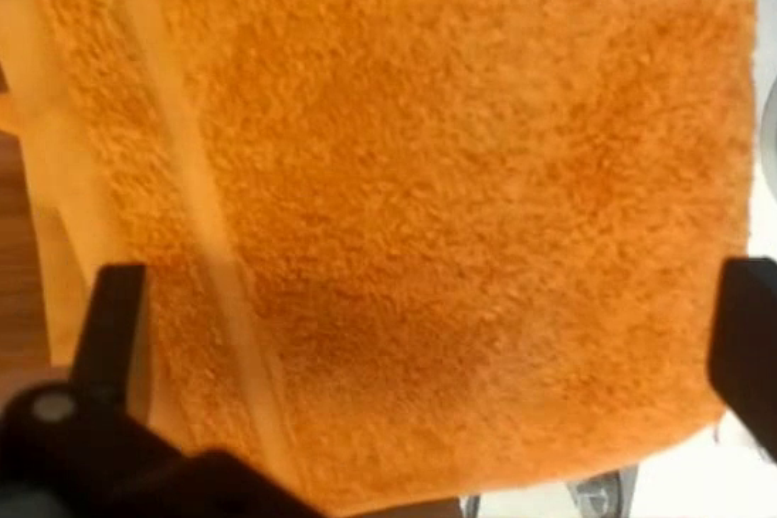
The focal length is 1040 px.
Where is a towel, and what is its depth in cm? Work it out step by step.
Position in the image: (418, 128)
Opposite edges: (36, 241), (753, 114)
Apparent size = sqrt((753 - 36)**2 + (241 - 114)**2) = 728 px
Physical size ~ 18.6 cm
Depth = focal length * physical size / apparent size = 1040 * 18.6 / 728 = 26.6 cm
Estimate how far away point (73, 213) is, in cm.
25.1
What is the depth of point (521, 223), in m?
0.269
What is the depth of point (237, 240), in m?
0.257
